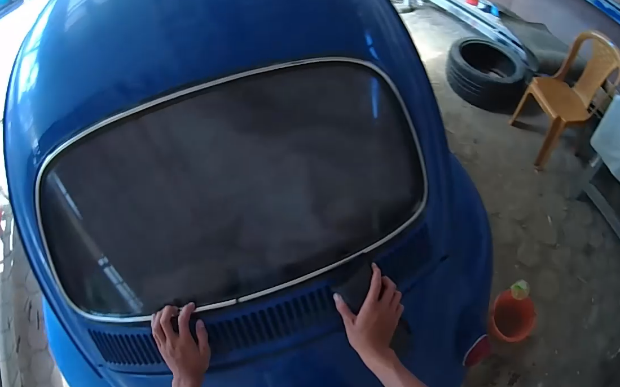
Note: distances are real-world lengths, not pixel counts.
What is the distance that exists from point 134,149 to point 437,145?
2.337 ft

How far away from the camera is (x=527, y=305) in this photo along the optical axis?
53.88 inches

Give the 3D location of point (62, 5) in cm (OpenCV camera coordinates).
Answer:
(-91.2, -70.0, 90.4)

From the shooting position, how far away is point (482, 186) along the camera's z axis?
5.917ft

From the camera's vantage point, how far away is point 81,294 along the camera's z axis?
30.14 inches

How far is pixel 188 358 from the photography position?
519 mm

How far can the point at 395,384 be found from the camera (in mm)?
466

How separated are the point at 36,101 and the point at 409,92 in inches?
37.17

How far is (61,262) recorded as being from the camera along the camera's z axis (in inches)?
28.69

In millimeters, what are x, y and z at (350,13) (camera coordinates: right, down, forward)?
(128, -521, 911)

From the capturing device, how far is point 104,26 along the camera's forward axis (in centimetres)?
95.3

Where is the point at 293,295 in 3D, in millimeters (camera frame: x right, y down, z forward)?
(-26, 178, 589)

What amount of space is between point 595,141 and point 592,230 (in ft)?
1.670

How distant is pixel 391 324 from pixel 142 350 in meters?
0.470

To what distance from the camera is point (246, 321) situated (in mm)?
572

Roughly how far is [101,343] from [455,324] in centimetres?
91.0

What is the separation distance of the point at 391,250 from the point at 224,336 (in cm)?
34.8

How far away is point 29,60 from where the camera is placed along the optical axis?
69.3 centimetres
